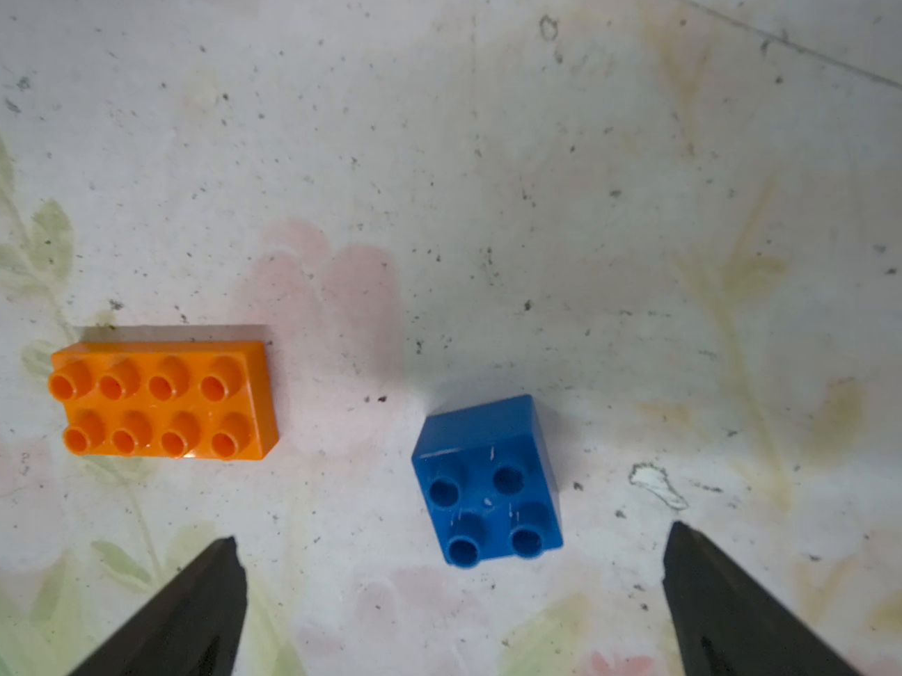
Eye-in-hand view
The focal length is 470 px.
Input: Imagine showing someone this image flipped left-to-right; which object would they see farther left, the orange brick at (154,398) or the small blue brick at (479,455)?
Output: the small blue brick
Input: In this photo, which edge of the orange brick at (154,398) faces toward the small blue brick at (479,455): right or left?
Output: right
